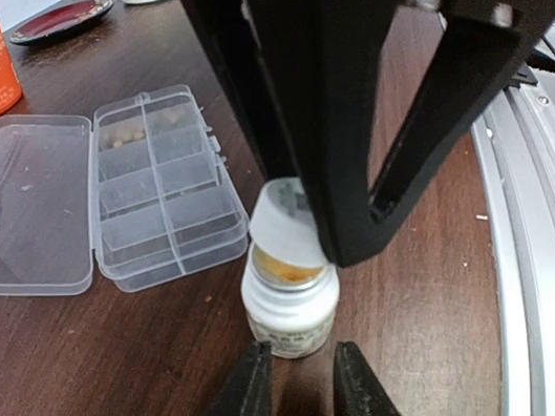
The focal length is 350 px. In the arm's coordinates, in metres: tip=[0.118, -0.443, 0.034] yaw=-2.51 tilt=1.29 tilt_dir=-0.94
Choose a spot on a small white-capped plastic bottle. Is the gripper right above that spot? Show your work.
Small white-capped plastic bottle: pixel (289, 284)
Going straight down, the gripper lands at: (303, 357)
Gap right in the picture ≈ -0.003 m
Gap up in the picture ≈ 0.012 m
Picture right, in the arm's axes = (cos(yaw), sin(yaw)) = (cos(-2.51), sin(-2.51)) = (-0.807, -0.590)
Picture up, in the arm's axes = (-sin(yaw), cos(yaw)) = (0.590, -0.807)
Move = gap right · picture right + gap up · picture up = -0.003 · (-0.807, -0.590) + 0.012 · (0.590, -0.807) = (0.010, -0.008) m
Goal = tip + move = (0.118, -0.443) + (0.010, -0.008) = (0.128, -0.451) m
Length of the move = √(0.010² + (-0.008)²) = 0.013 m
Lined up (within 0.02 m)? 0.013 < 0.02, so yes
